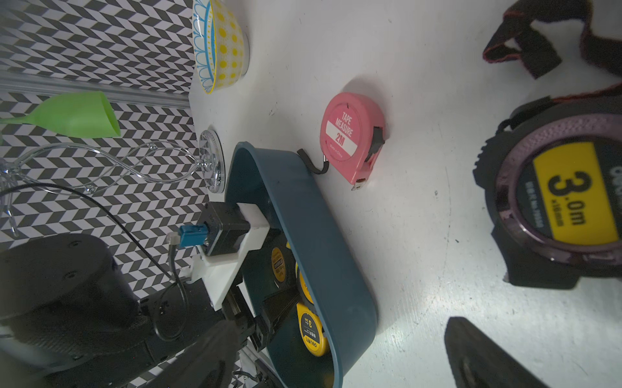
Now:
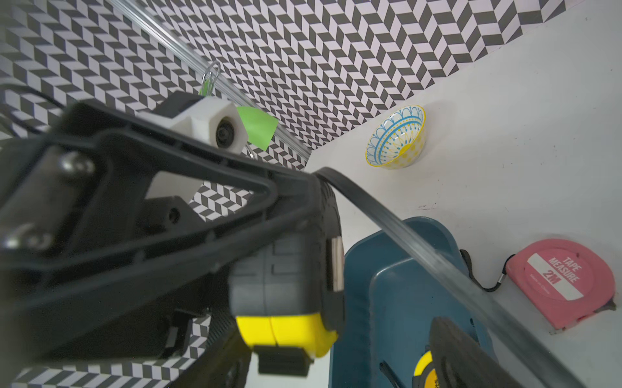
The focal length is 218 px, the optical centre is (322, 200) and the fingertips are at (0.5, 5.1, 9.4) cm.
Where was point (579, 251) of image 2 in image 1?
[347, 100]
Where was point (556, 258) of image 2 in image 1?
[338, 118]
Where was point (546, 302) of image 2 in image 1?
[343, 165]
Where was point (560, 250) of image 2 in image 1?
[338, 107]
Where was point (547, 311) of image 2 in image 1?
[345, 173]
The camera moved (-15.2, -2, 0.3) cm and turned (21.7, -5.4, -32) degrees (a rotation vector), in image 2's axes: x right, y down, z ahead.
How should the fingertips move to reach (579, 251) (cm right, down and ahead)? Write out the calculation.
Match in image 1: (347, 100)
Lens distortion: small
With the camera's turn undone = (347, 100) rotated by (-21.7, 5.4, 32) degrees = (390, 215)
Parallax in x = 390 - 579 = -189 px
Pixels from centre = 390 - 322 = 68 px
Depth = (focal length * move right - pixels from centre * move ahead) / parallax = (218 * (-15.2) - 68 * 0.3) / (-189) = (-3313.6 - 20.4) / (-189) = -3334 / (-189) = 17.6 cm
Right of the camera ≈ 20.8 cm
Down from the camera ≈ 3.8 cm
From the fingertips = (right, down, depth) - fingertips = (20.8, 3.8, 17.6) - (0.5, 5.1, 9.4) = (20.3, -1.3, 8.2) cm
Between the fingers? no
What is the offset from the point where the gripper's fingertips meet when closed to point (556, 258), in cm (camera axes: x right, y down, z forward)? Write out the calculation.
Match in image 1: (338, 118)
Lens distortion: small
With the camera's turn undone = (338, 118) rotated by (-21.7, 5.4, 32) degrees = (374, 225)
Parallax in x = 374 - 556 = -182 px
Pixels from centre = 374 - 322 = 52 px
Depth = (focal length * move right - pixels from centre * move ahead) / parallax = (218 * (-15.2) - 52 * 0.3) / (-182) = (-3313.6 - 15.6) / (-182) = -3329.2 / (-182) = 18.3 cm
Right of the camera ≈ 19.7 cm
Down from the camera ≈ 4.5 cm
From the fingertips = (right, down, depth) - fingertips = (19.7, 4.5, 18.3) - (0.5, 5.1, 9.4) = (19.2, -0.6, 8.9) cm
Between the fingers? no
